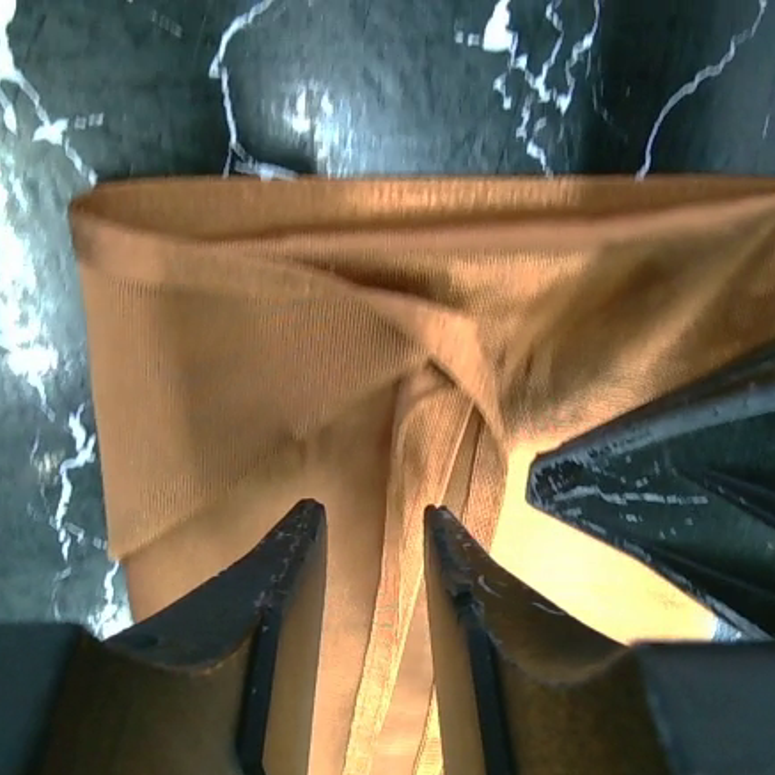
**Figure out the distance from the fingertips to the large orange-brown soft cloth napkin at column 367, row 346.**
~37 mm

